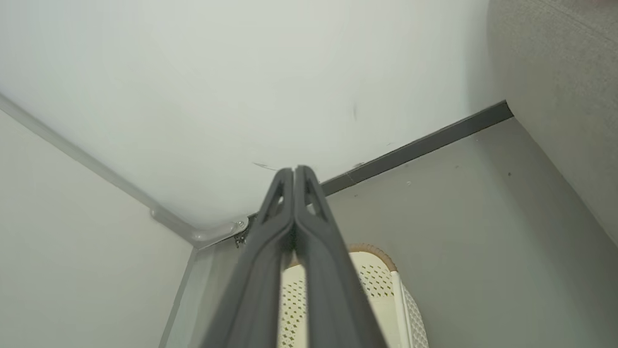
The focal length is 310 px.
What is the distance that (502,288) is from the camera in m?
0.476

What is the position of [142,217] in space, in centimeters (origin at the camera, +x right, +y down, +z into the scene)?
(-44.0, 11.6, 78.8)

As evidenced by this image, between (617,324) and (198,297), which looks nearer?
(617,324)

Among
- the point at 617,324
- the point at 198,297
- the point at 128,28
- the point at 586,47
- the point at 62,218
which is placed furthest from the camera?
the point at 198,297

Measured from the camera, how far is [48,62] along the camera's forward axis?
554mm

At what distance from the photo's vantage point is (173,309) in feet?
2.539

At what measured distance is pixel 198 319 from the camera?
81.1 cm

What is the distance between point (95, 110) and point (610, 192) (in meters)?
0.834

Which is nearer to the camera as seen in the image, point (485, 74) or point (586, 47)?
point (586, 47)

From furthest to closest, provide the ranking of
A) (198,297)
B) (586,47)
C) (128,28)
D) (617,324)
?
(198,297)
(128,28)
(617,324)
(586,47)

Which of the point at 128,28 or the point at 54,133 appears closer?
the point at 128,28

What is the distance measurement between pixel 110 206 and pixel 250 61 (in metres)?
0.507

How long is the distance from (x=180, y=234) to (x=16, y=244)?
0.383m

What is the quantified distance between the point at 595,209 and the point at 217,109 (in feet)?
1.959

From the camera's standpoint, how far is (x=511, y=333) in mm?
438

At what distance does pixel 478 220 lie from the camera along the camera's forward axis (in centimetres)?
55.7

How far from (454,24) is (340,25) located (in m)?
0.179

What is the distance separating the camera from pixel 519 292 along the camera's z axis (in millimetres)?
462

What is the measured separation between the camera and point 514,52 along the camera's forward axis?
40.1 centimetres

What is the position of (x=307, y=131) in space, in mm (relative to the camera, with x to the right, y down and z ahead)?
(-5, -91, 672)

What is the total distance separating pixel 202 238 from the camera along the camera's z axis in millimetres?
872

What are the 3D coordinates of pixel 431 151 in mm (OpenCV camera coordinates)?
(261, -48, 698)

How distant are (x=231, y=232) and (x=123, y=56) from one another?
503 millimetres
